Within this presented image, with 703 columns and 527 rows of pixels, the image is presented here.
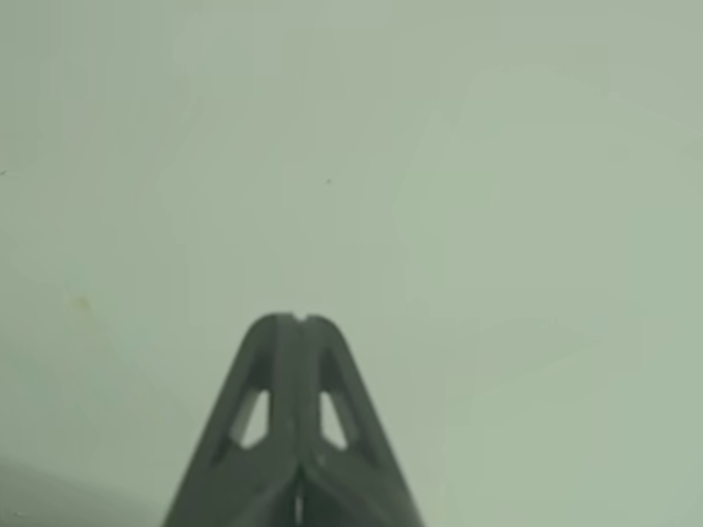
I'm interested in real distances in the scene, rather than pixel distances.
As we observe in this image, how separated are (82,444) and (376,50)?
437mm

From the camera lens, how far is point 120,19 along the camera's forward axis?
22.48 inches

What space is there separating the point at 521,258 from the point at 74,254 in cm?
34.8

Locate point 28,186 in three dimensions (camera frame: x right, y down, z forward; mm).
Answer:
(-249, -59, 629)

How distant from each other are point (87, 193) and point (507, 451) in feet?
1.326

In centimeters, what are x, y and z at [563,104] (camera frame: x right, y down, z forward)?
(14.2, -10.6, 58.1)

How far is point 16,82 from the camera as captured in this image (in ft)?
1.950

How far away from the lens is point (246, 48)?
576 millimetres

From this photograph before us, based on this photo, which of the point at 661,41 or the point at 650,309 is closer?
the point at 661,41

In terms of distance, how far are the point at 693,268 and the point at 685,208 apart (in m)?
0.048

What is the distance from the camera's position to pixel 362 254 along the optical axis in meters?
0.640

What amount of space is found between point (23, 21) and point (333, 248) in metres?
0.275

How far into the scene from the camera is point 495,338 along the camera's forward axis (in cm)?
66.3

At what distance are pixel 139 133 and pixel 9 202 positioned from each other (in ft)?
0.410

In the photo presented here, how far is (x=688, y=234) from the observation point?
0.614 m

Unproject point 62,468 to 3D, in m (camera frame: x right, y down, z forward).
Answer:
(-0.271, 0.192, 0.752)

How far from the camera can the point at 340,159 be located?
60.7cm

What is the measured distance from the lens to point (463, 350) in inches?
26.41

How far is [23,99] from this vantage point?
1.968 feet
